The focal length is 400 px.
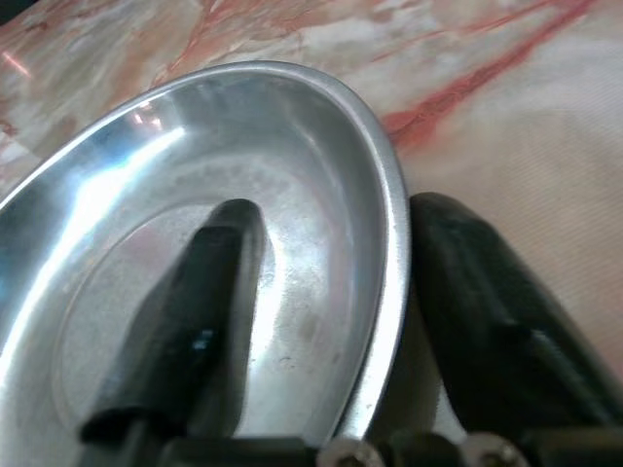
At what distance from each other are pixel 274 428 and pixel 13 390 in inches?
4.73

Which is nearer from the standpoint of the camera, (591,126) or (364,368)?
(364,368)

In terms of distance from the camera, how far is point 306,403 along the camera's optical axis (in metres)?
0.103

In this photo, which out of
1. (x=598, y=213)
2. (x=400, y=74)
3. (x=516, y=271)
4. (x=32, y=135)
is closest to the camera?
(x=516, y=271)

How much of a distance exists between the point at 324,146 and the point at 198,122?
0.072 m

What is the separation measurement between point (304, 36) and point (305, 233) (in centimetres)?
13.9

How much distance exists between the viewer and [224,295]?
0.065 m

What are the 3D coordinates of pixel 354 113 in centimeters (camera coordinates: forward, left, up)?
(12.1, -1.3, 3.6)

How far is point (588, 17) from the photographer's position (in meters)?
0.138

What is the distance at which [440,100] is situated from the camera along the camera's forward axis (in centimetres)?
14.6

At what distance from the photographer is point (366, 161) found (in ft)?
0.364

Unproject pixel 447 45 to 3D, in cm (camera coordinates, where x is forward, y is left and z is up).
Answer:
(16.3, -5.7, 7.8)

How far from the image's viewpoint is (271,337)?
120mm

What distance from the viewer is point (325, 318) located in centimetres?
11.5

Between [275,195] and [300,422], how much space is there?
0.086 meters

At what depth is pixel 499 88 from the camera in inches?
5.42

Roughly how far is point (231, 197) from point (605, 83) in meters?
0.138

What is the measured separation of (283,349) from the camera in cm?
11.6

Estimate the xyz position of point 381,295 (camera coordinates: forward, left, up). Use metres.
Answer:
(0.079, -0.014, -0.013)

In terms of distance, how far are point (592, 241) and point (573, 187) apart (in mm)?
18

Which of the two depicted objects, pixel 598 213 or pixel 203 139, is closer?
pixel 598 213

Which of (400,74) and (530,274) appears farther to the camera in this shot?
(400,74)

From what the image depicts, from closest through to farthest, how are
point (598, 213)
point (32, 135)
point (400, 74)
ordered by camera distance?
point (598, 213)
point (400, 74)
point (32, 135)
